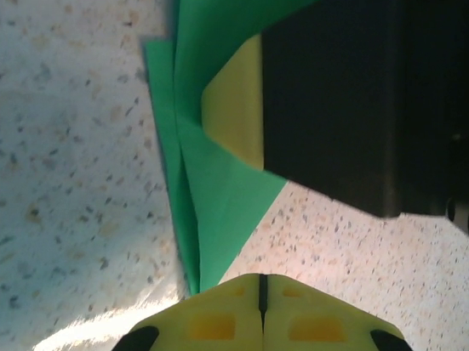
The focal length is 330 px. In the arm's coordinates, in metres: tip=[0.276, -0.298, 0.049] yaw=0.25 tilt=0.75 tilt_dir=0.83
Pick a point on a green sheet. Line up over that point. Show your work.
Green sheet: at (220, 196)
Where the gripper would land: (201, 254)
Gap right in the image ≈ 0.009 m
Gap up in the image ≈ 0.022 m
Image right, in the arm's axes = (cos(yaw), sin(yaw)) = (cos(0.25), sin(0.25)) = (0.969, 0.247)
Image up, in the arm's axes = (-sin(yaw), cos(yaw)) = (-0.247, 0.969)
Move = gap right × image right + gap up × image up = 0.009 × (0.969, 0.247) + 0.022 × (-0.247, 0.969) = (0.003, 0.024) m
New position = tip + move = (0.276, -0.298) + (0.003, 0.024) = (0.279, -0.274) m
Length of the move = √(0.003² + 0.024²) = 0.024 m
Already lined up (within 0.02 m)? 0.024 ≥ 0.02, so no
